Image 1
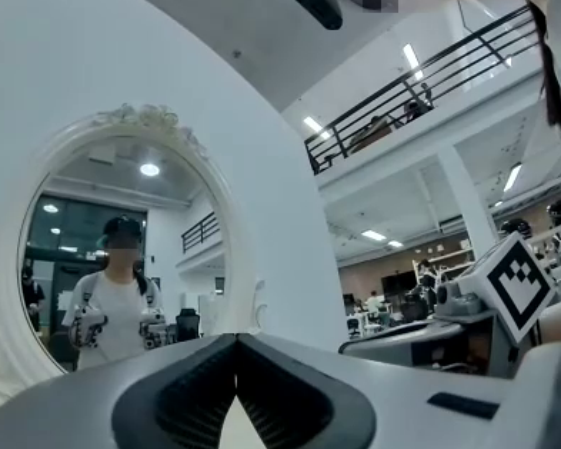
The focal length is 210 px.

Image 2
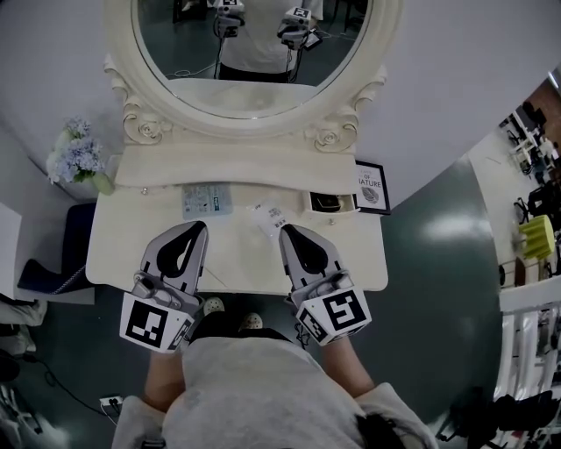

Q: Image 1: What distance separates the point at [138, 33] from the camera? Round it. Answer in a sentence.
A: It's roughly 0.5 m from the lens.
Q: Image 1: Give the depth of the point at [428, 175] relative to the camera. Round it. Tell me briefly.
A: Maybe 3.0 m.
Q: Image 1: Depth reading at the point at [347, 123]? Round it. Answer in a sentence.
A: I'd estimate 3.5 m.
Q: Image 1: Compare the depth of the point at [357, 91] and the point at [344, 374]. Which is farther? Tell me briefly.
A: The point at [357, 91], I'd say.
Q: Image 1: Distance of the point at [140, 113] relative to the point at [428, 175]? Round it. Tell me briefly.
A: ~3.6 m
